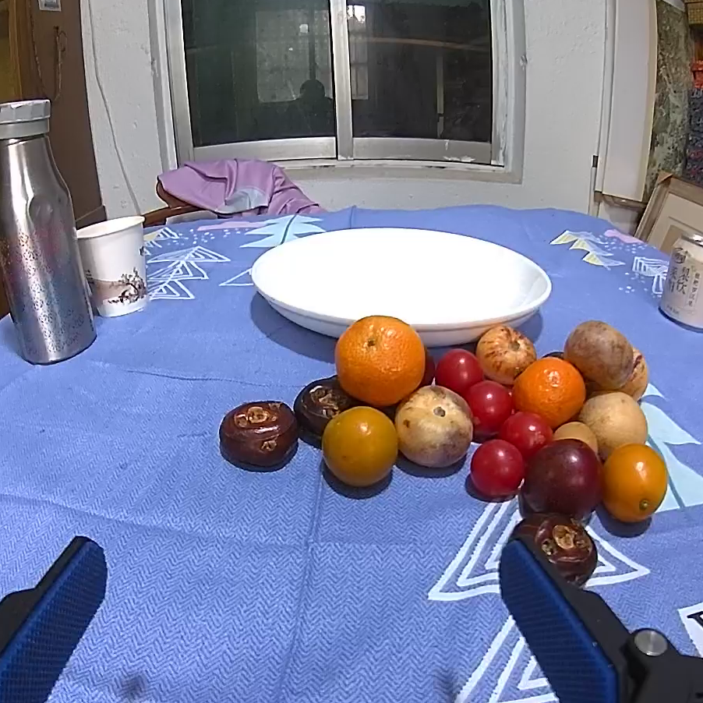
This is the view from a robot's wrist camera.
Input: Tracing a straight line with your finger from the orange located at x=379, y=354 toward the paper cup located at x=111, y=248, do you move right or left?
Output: Left.
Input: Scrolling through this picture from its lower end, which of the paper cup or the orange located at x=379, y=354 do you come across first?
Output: The orange.
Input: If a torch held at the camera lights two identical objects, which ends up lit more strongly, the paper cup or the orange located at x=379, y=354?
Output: The orange.
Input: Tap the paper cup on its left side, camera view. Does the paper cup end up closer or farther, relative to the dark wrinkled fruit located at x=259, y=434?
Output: Closer.
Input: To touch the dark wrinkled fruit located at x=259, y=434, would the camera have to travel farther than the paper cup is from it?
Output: No.
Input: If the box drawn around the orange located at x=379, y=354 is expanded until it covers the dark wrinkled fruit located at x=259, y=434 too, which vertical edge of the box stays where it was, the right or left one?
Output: Right.
